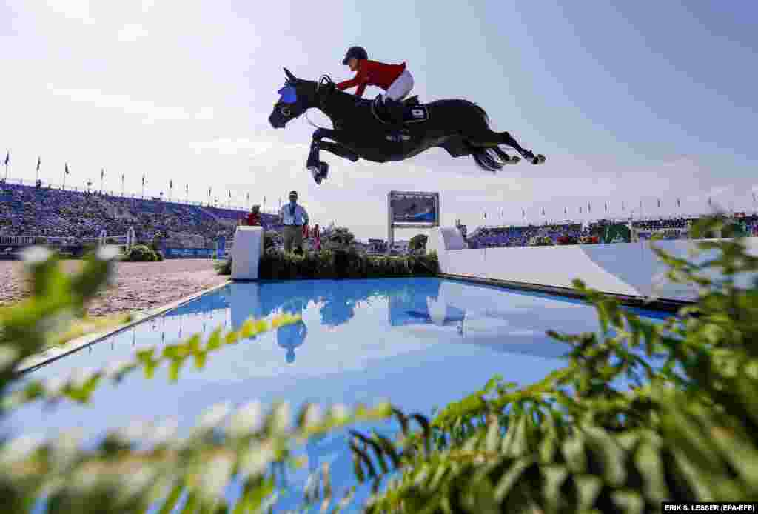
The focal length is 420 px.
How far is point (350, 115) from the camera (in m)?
4.329
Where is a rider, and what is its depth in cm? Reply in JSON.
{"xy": [383, 81], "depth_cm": 471.3}
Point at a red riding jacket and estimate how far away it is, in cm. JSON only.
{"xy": [373, 75], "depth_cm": 470.7}
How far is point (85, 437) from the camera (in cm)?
96.6
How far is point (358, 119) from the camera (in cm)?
432.9
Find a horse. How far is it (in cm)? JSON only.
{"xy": [373, 129], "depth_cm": 433.7}
